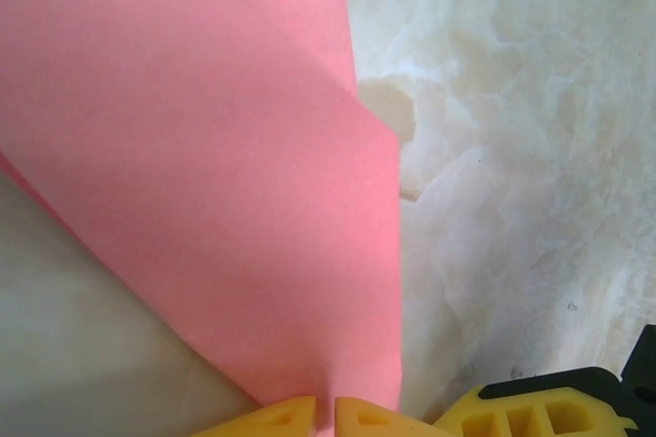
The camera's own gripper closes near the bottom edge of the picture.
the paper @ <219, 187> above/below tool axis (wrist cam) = Up: 0.05 m
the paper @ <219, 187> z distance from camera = 0.07 m
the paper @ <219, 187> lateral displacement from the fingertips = Left: 0.02 m
